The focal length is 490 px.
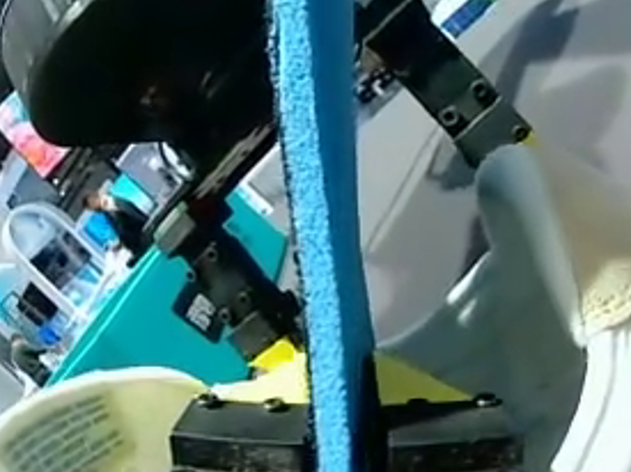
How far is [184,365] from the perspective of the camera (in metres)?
0.404

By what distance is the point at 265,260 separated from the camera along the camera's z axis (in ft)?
2.040

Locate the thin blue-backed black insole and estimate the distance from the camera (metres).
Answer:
[320, 42], 0.058 metres

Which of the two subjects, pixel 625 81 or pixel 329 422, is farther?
pixel 625 81

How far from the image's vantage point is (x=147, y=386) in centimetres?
12.1

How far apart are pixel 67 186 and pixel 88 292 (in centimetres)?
164.8

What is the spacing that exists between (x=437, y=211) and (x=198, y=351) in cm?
24.5

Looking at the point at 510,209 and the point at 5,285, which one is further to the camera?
the point at 5,285

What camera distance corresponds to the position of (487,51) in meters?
0.579

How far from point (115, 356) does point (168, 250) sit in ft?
0.740

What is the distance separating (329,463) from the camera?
7.4cm

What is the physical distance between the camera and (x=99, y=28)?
0.099 metres

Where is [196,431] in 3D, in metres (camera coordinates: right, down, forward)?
(-0.020, 0.033, 0.075)

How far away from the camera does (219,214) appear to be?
0.622ft

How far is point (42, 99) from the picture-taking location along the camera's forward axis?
10.5 centimetres

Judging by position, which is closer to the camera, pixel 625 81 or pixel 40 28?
pixel 40 28

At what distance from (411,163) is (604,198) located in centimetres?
45.2

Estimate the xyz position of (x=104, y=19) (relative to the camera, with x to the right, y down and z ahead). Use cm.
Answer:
(-5.0, -4.8, 9.7)
